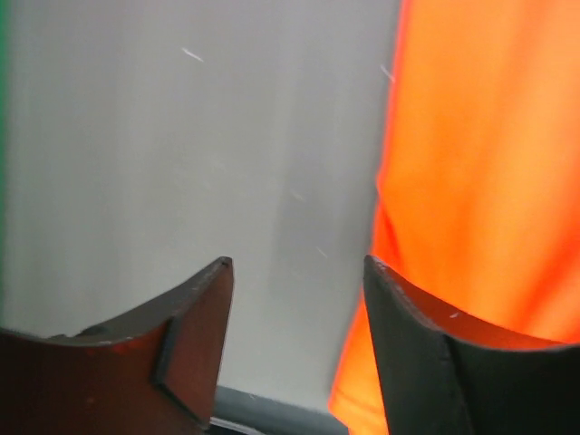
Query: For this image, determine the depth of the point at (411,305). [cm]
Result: 9.2
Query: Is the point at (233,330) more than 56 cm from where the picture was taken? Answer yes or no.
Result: No
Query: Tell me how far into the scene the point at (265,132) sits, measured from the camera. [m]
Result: 0.235
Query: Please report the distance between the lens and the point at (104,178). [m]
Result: 0.261
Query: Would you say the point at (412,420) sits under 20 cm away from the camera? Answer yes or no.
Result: Yes
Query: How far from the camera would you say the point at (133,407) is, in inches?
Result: 2.6
